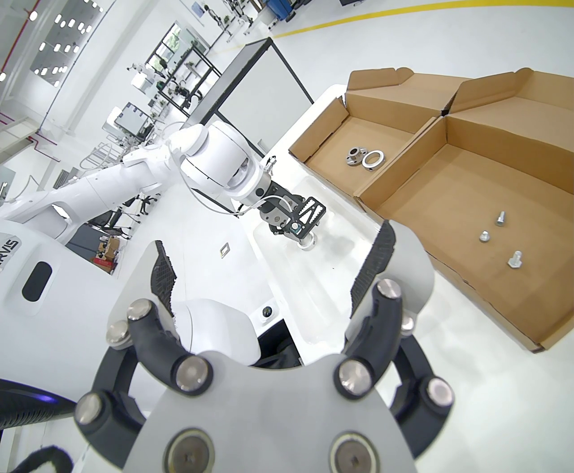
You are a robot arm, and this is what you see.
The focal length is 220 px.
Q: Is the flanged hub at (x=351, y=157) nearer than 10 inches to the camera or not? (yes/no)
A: No
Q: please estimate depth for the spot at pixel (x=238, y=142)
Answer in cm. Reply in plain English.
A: Along the camera's viewing axis, the spot at pixel (x=238, y=142) is 33.0 centimeters out.
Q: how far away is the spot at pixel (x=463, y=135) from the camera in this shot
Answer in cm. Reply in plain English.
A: The spot at pixel (x=463, y=135) appears at a camera distance of 35.7 centimeters.
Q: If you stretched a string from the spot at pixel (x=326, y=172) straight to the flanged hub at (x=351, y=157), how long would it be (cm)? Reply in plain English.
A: The flanged hub at (x=351, y=157) lies at a distance from the spot at pixel (x=326, y=172) of about 8.2 centimeters.
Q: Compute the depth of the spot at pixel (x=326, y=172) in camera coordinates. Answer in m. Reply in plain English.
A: Seen from the camera, the spot at pixel (x=326, y=172) lies at a depth of 0.593 meters.
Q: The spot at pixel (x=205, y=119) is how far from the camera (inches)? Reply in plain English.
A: The distance between the lens and the spot at pixel (x=205, y=119) is 36.7 inches.
